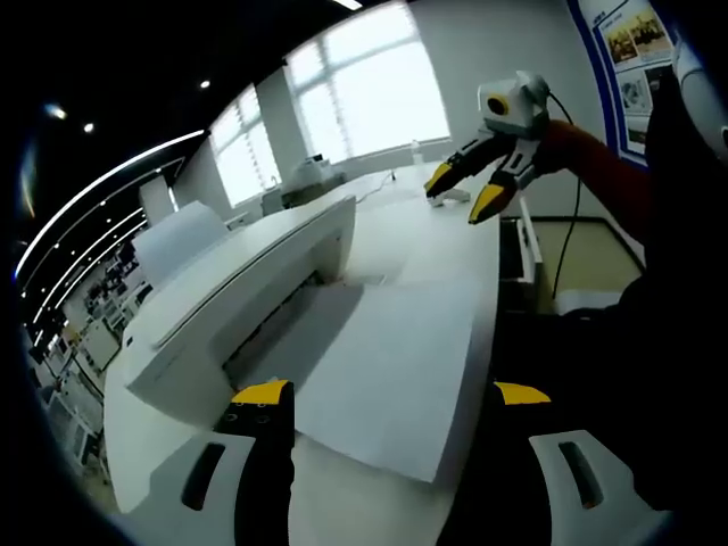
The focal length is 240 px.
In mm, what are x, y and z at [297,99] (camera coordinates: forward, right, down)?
(2279, -1118, -2218)

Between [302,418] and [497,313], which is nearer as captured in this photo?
[302,418]

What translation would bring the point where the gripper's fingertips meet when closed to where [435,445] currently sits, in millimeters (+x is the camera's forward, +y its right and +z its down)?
(11, 37, 68)

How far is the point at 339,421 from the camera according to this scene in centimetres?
17.2

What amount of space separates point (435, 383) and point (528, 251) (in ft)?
1.561

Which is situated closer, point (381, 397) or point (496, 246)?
point (381, 397)

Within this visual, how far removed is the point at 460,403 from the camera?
0.637 feet

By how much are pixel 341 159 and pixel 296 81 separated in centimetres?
131.0

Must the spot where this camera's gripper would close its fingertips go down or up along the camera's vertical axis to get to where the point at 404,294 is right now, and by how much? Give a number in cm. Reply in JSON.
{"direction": "up", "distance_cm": 2.7}

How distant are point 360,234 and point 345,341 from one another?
42.9 centimetres

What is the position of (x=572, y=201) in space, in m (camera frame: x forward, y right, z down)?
(1.830, 1.920, -0.754)

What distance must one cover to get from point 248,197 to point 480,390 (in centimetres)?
442.6

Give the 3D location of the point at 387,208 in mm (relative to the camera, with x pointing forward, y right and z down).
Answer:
(805, 5, -228)

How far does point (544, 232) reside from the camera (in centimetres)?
193.8

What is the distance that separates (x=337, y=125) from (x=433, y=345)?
2.878 m

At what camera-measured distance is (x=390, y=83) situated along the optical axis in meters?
1.895

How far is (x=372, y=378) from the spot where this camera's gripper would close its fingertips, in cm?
9.2

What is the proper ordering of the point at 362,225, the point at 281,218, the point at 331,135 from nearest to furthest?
the point at 281,218, the point at 362,225, the point at 331,135

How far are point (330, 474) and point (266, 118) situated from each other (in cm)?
374.9

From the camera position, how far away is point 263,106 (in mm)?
2438

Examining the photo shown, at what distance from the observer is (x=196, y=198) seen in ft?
13.629

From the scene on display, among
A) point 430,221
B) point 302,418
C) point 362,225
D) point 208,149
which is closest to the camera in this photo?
point 302,418

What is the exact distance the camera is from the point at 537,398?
7.5cm

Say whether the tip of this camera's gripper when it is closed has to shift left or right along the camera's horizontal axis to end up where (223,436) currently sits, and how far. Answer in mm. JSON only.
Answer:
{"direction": "left", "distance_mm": 50}

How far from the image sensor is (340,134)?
7.959ft

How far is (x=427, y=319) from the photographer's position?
0.243m

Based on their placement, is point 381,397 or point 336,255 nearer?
point 381,397
